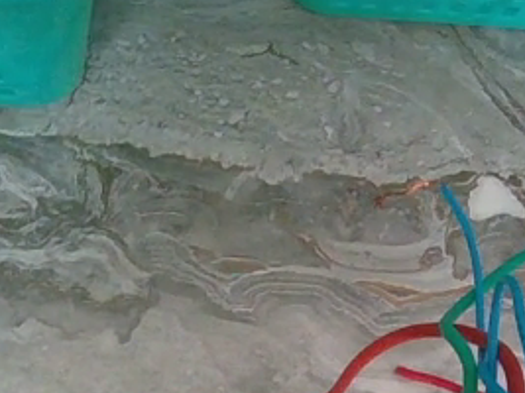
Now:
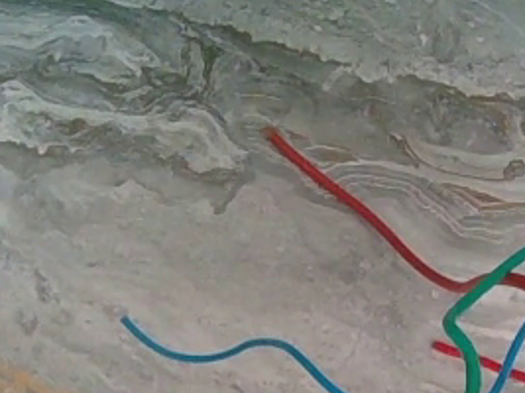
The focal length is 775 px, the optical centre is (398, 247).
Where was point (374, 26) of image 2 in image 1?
[276, 124]
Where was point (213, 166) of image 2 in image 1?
[115, 293]
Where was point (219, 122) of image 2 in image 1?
[119, 246]
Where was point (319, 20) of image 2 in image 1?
[219, 126]
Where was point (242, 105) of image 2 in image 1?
[143, 224]
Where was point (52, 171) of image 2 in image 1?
out of view
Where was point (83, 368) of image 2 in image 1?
out of view
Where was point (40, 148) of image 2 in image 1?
out of view
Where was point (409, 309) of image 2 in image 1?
out of view
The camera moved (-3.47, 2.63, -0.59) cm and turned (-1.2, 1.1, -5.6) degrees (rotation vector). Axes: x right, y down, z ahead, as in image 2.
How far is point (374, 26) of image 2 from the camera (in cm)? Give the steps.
Same point in image 1: (276, 124)
Lens distortion: small
Without the rotation = (276, 124) rotated by (1.2, -1.1, 5.6) degrees = (274, 95)
Parallax in x = 274 − 374 = -100 px
Pixels from centre = 274 − 398 = -124 px
Depth = (focal length × move right − pixels from centre × move ahead) ÷ parallax = (775 × (-3.47) − (-124) × (-0.59)) ÷ (-100) = (-2689.25 − 73.16) ÷ (-100) = -2762.41 ÷ (-100) = 27.6 cm
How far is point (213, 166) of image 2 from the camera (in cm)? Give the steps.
Same point in image 1: (115, 293)
Lens distortion: small
Without the rotation = (115, 293) rotated by (1.2, -1.1, 5.6) degrees = (96, 248)
Parallax in x = 96 − 213 = -117 px
Pixels from centre = 96 − 398 = -302 px
Depth = (focal length × move right − pixels from centre × move ahead) ÷ parallax = (775 × (-3.47) − (-302) × (-0.59)) ÷ (-117) = (-2689.25 − 178.18) ÷ (-117) = -2867.43 ÷ (-117) = 24.5 cm
